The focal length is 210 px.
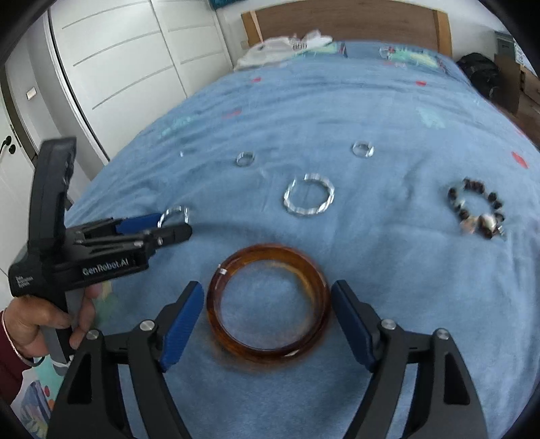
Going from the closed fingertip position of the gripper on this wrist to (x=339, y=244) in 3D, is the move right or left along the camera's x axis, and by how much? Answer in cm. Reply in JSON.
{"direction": "right", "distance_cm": 4.6}

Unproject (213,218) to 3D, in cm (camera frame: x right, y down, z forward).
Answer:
(-4.6, -0.8, 17.4)

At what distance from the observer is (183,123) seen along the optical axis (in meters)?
0.42

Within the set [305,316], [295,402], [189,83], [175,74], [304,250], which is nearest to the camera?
[295,402]

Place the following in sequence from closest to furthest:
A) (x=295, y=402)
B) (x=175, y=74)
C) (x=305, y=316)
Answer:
1. (x=295, y=402)
2. (x=305, y=316)
3. (x=175, y=74)

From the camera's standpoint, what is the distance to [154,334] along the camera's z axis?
0.06m

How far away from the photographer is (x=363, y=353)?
0.202ft

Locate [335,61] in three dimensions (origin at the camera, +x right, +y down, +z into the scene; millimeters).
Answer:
(291, -704, 637)

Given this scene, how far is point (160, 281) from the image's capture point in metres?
0.15

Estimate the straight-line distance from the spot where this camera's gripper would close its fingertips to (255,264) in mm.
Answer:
16

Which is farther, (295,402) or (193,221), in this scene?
(193,221)

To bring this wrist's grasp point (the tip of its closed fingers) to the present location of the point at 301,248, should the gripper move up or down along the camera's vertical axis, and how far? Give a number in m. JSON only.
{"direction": "up", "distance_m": 0.023}

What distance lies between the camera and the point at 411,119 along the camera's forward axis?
0.22 metres

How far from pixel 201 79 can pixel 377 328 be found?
1.69m

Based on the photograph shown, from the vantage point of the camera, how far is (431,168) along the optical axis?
0.15 metres

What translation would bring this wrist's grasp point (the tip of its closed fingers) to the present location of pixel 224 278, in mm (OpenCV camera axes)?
(-29, -4, 1)

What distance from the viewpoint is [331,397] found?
75 millimetres

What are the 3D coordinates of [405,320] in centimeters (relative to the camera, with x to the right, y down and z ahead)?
(7.5, 5.0, 8.6)

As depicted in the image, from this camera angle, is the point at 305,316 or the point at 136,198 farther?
the point at 136,198

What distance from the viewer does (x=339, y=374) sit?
82 millimetres

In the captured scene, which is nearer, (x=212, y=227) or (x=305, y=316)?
(x=305, y=316)

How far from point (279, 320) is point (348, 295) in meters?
0.04

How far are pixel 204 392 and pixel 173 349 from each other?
0.06 metres

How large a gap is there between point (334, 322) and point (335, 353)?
18mm

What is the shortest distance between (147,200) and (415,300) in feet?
0.92

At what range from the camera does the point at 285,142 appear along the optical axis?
22.4 centimetres

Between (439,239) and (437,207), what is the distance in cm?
3.3
